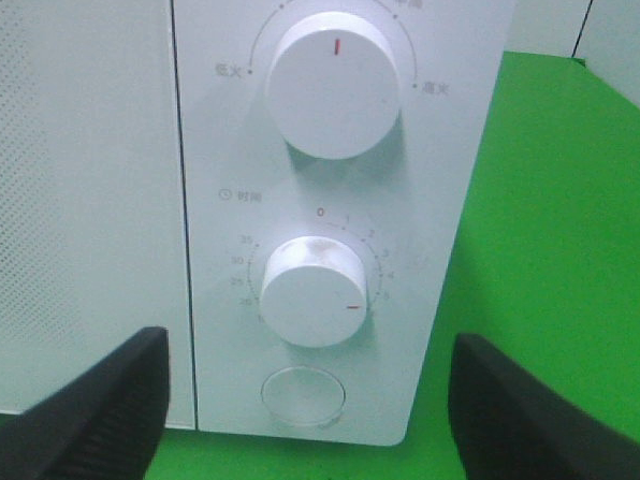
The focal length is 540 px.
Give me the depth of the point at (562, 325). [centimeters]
33.9cm.

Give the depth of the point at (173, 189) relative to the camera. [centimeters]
17.4cm.

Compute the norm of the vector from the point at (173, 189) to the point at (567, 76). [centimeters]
78.0cm.

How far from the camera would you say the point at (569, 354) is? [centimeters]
31.8cm.

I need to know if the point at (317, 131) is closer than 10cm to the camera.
No.

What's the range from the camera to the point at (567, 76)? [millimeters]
797mm.

